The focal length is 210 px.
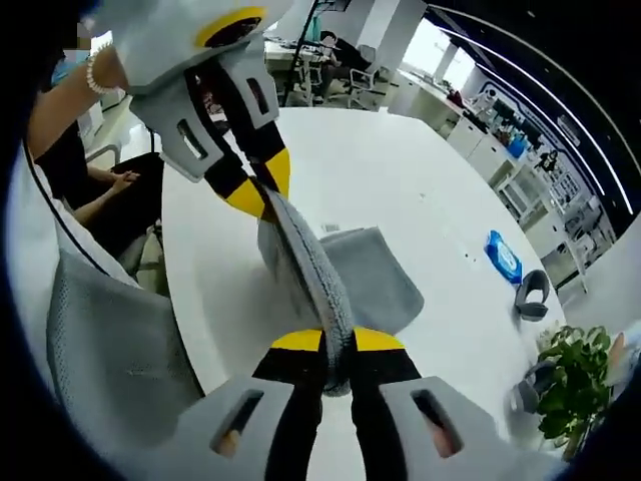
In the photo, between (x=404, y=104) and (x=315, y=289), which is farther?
(x=404, y=104)

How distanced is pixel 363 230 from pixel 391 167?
10.74 inches

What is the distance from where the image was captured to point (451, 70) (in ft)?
13.020

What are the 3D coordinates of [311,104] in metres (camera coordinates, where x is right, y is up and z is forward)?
(-0.211, 1.389, 1.962)

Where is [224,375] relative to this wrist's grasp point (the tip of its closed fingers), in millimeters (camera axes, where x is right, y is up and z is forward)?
(-148, -124, 73)

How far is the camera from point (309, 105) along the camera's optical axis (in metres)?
1.956

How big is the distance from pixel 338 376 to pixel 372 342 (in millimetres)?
27

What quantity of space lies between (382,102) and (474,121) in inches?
71.07

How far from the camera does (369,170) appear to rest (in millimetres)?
523

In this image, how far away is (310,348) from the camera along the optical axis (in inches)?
3.27

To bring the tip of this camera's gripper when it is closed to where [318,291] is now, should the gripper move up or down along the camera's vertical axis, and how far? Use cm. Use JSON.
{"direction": "up", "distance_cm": 2.4}

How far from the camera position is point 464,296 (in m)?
0.380

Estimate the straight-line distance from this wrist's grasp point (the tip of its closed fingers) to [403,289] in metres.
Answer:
0.251

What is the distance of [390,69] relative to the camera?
9.811 feet

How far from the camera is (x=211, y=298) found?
0.829 ft

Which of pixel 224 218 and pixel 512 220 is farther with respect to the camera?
pixel 512 220

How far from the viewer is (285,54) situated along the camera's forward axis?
1487 millimetres

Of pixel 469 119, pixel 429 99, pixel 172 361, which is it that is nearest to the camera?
pixel 172 361

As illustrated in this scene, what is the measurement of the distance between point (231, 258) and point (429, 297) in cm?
34.8

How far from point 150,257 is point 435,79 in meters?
6.314

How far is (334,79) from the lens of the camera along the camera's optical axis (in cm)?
245.4

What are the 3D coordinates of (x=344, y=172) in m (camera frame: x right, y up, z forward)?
(0.029, 0.146, 0.487)

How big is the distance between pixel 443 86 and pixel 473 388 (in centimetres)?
602.2

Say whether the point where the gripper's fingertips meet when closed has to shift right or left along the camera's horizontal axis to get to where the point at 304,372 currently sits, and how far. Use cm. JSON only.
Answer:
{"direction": "left", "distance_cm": 2.1}

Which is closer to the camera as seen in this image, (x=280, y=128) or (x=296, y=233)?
(x=296, y=233)

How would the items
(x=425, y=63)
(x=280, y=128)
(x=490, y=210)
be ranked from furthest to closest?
1. (x=425, y=63)
2. (x=490, y=210)
3. (x=280, y=128)

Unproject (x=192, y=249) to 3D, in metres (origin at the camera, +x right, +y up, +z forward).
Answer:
(-0.218, -0.023, 0.281)
